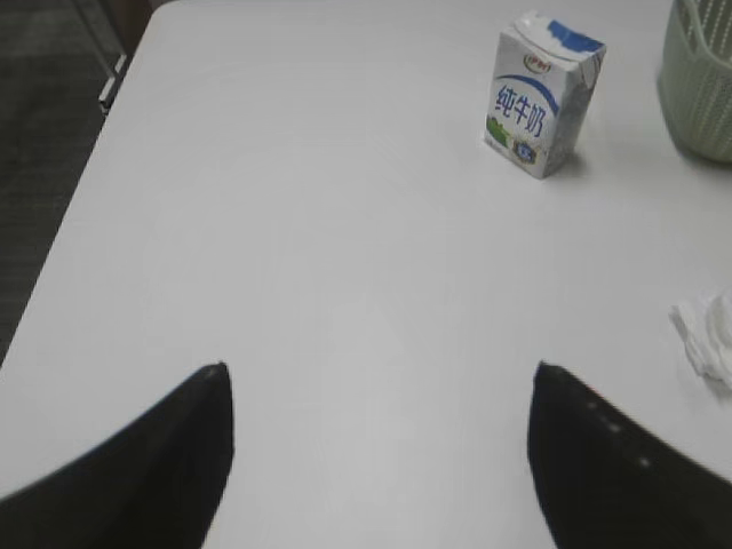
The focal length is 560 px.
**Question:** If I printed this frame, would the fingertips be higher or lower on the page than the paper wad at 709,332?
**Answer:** lower

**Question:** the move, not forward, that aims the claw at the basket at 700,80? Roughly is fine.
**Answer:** right: 23 cm, up: 5 cm

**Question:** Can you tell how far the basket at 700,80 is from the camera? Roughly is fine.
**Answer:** 41 cm

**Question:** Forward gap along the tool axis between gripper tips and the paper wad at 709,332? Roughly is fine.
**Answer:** 23 cm

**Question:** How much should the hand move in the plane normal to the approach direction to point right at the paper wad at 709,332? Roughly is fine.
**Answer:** right: 22 cm, down: 10 cm

